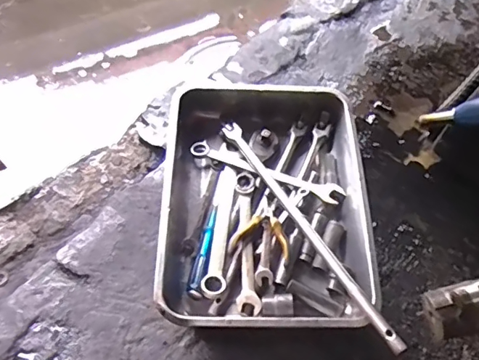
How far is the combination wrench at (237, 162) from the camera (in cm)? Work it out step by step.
Edges: (192, 144), (343, 197)
Real size across the line of sight ≈ 25.4 cm
Apparent size = √((343 - 192)² + (197 - 144)²) = 160 px
Focal length ≈ 480 px
Distance = focal length × real size / apparent size = 480 × 25.4 / 160 = 76.2 cm
